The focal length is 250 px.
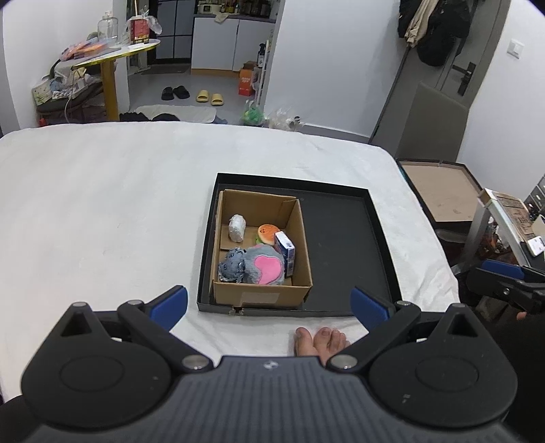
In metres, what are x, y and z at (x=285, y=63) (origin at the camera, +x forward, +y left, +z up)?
(1.413, -0.086, 1.064)

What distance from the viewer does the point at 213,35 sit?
2046 mm

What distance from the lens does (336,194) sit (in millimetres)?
667

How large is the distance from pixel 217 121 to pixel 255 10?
1630mm

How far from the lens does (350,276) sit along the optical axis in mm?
513

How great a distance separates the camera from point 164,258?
0.47 metres

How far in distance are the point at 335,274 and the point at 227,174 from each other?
0.34m

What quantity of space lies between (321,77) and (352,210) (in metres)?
1.29

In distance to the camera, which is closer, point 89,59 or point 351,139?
point 89,59

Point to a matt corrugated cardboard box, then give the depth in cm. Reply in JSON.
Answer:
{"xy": [261, 293], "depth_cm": 37.4}

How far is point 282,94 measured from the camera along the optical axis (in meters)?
1.59

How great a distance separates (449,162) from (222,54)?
7.974 ft

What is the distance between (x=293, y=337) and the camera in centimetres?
41.9

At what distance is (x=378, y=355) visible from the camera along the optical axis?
0.206ft

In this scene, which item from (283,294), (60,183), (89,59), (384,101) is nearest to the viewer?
(283,294)

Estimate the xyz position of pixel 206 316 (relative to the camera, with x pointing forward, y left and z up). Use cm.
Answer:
(41.5, 11.4, -15.5)

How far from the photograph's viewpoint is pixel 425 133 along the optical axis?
2.941 feet

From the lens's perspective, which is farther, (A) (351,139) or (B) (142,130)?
(A) (351,139)
